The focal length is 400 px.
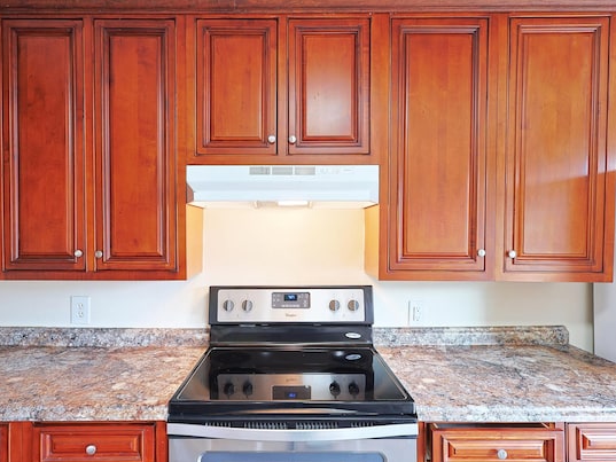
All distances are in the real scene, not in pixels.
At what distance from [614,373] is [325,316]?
3.53 ft

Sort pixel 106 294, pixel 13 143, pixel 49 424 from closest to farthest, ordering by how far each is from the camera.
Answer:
pixel 49 424 < pixel 13 143 < pixel 106 294

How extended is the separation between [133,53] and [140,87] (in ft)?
0.43

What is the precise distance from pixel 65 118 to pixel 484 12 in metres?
1.60

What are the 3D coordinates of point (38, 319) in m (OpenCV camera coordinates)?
(-1.24, 0.41, 1.77)

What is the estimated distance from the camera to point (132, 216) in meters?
1.47

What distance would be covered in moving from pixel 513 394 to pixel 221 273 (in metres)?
1.21

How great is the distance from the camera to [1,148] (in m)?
1.44

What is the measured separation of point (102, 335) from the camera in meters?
1.76

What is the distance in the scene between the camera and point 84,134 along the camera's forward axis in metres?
1.45

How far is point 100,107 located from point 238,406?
1167 mm

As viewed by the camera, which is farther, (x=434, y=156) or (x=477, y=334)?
(x=477, y=334)

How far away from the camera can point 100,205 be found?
1462 mm

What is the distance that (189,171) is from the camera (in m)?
1.45

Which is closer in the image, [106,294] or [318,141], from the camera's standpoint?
[318,141]

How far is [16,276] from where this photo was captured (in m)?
1.46

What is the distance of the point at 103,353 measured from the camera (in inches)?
64.8

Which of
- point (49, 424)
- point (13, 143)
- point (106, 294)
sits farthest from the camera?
point (106, 294)

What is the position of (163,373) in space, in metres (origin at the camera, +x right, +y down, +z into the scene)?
(-0.53, 0.52, 1.42)

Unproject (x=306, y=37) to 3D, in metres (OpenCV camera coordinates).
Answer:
(-0.01, -0.72, 1.51)

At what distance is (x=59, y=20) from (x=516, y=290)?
2.21 metres

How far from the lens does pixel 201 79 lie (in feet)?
4.85
